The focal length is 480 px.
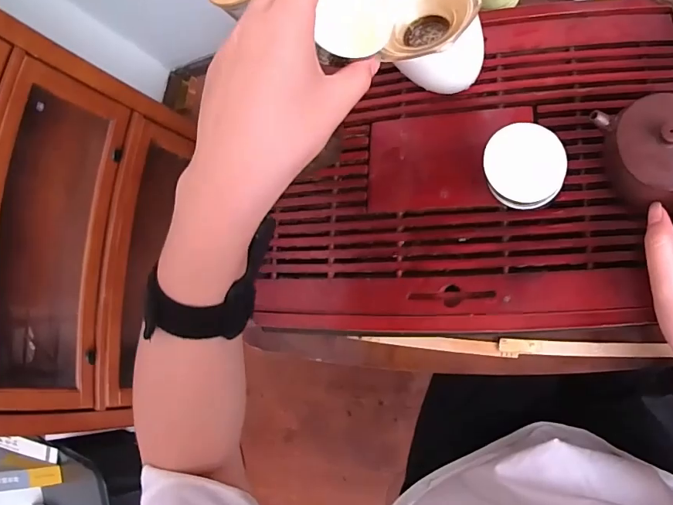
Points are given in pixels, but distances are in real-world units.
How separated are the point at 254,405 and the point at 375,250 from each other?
1.005 metres

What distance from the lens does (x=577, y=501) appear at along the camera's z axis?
0.987 ft

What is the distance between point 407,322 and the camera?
1.224 feet

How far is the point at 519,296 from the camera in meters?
0.327

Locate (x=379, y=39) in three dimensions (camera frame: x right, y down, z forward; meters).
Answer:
(0.020, -0.123, 0.256)

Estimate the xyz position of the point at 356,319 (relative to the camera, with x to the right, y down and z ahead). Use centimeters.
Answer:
(1.5, 5.6, 39.7)

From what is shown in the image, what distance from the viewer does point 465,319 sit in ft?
1.132

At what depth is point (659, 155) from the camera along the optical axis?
23.5 cm

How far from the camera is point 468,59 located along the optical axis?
0.339 metres

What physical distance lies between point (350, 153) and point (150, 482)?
311 mm

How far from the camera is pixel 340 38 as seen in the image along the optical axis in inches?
9.77

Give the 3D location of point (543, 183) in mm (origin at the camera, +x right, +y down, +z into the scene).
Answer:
(127, -43, 270)

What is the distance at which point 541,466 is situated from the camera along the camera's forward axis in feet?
1.142

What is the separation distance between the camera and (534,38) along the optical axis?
0.345m
